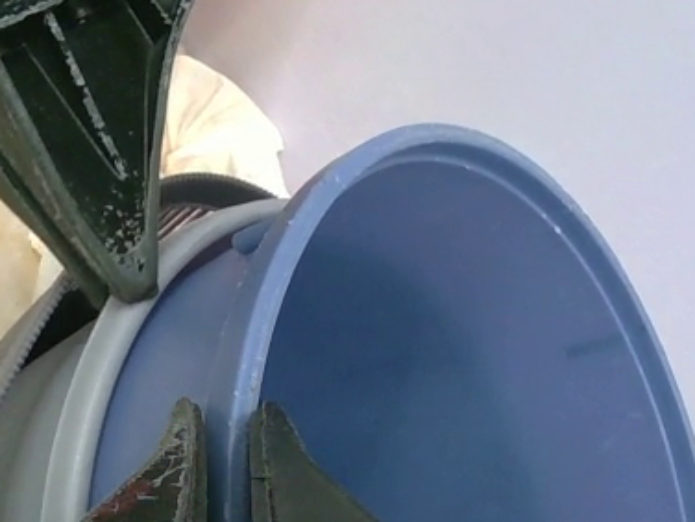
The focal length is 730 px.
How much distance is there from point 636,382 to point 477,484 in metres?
0.07

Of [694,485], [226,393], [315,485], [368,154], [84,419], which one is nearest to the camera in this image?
[315,485]

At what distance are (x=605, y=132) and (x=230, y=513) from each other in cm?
59.7

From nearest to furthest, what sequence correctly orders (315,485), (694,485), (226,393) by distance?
1. (315,485)
2. (226,393)
3. (694,485)

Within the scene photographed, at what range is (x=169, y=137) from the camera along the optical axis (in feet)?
2.33

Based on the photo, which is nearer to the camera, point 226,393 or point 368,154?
point 226,393

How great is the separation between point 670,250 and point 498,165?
0.45 metres

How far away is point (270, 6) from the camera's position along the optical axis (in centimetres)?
72.9

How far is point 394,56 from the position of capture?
687mm

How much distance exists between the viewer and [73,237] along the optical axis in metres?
0.19

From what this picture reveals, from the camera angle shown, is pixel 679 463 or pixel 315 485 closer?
pixel 315 485

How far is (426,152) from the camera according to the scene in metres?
0.22

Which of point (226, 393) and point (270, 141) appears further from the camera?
point (270, 141)

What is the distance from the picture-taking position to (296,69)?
73.9cm

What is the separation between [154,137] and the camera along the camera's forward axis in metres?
0.21

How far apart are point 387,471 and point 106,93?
0.556 feet

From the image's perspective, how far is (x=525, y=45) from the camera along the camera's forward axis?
630 mm

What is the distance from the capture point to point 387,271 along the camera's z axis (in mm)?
261

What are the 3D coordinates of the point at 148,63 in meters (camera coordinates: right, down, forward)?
(-0.058, -0.057, 0.211)

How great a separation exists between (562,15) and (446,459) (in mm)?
446

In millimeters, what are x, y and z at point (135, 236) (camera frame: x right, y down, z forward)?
(-59, -7, 199)

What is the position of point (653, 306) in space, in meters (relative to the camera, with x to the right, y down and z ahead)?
(0.260, 0.040, 0.653)

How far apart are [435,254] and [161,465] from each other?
0.17 meters
